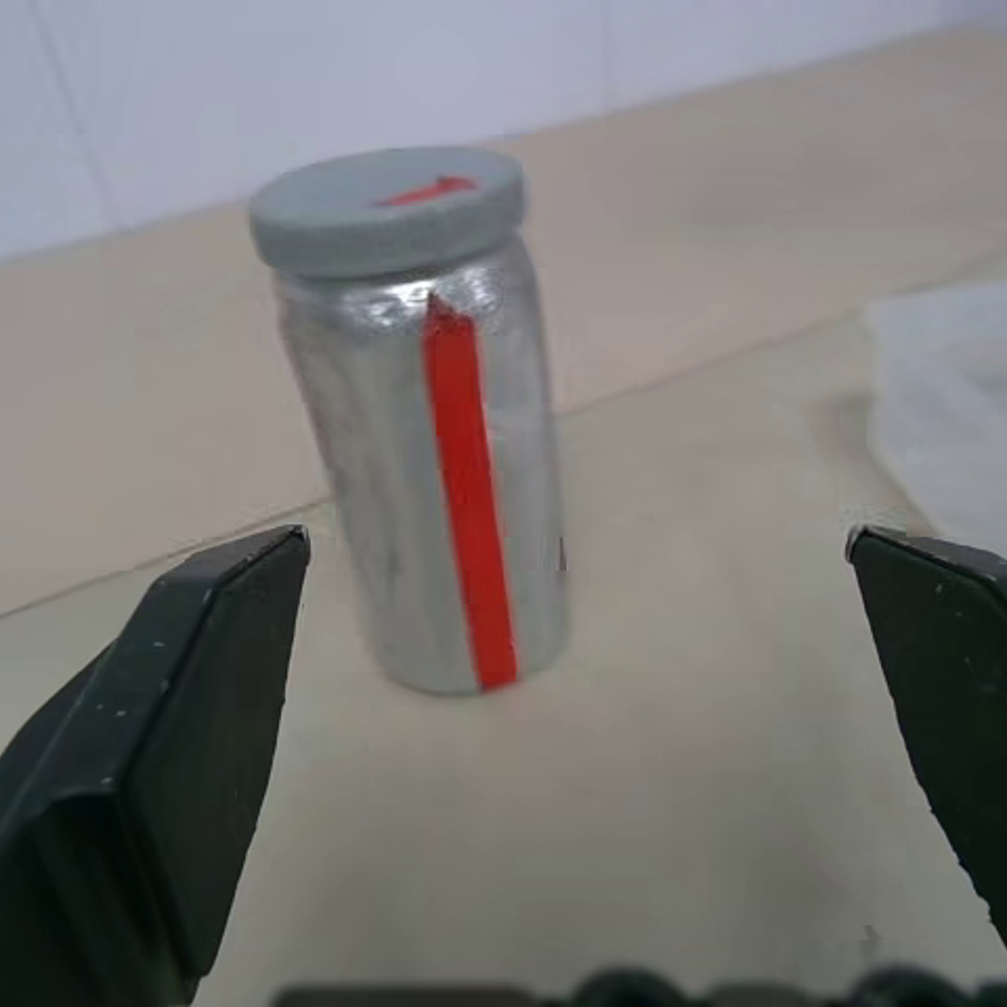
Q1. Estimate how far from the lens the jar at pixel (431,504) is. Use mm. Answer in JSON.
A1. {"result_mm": 169}

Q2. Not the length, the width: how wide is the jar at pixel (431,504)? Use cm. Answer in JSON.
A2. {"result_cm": 4.9}

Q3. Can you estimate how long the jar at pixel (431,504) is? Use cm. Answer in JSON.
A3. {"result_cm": 12.3}

